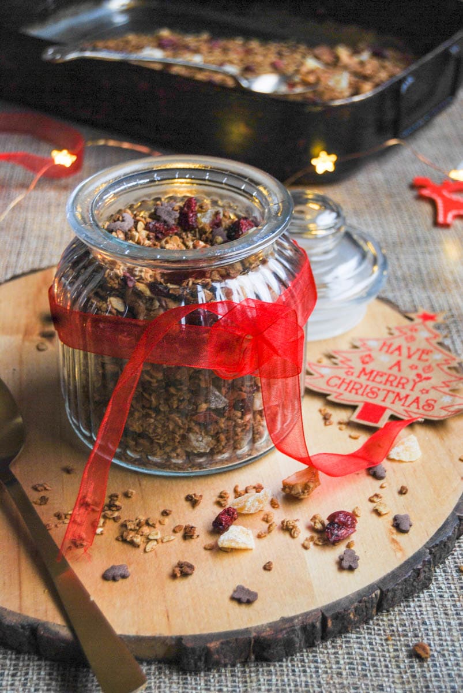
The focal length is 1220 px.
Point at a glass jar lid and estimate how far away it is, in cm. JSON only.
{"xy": [336, 262], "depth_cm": 57.1}
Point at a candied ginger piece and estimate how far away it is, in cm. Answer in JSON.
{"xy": [251, 502], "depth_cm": 46.5}
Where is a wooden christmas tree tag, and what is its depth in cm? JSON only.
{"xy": [394, 375], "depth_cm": 53.3}
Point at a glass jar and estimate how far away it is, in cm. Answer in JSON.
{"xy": [159, 286], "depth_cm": 45.2}
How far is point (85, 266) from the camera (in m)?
0.473
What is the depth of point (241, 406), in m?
0.471
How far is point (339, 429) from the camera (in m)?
0.506
